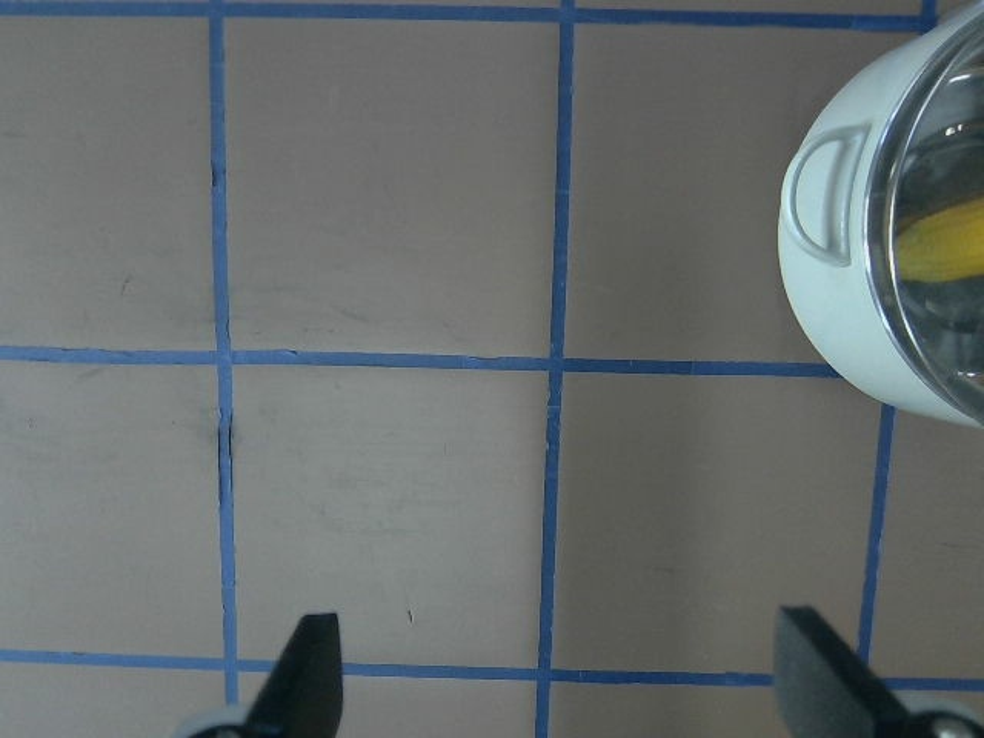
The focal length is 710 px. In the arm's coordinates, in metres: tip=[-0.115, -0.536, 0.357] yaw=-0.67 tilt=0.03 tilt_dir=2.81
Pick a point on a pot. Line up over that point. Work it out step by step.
Pot: at (831, 291)
Where the gripper would land: (526, 394)
Offset right in the picture ≈ 0.176 m
Offset up in the picture ≈ 0.072 m
Picture right, in the arm's axes = (cos(yaw), sin(yaw)) = (cos(-0.67), sin(-0.67)) = (0.784, -0.621)
Picture up, in the arm's axes = (-sin(yaw), cos(yaw)) = (0.621, 0.784)
Move = offset right · picture right + offset up · picture up = 0.176 · (0.784, -0.621) + 0.072 · (0.621, 0.784) = (0.183, -0.053) m
Goal = tip + move = (-0.115, -0.536) + (0.183, -0.053) = (0.068, -0.589) m
Distance to move = √(0.183² + (-0.053)²) = 0.191 m
Already lined up (within 0.02 m)? 0.191 ≥ 0.02, so no
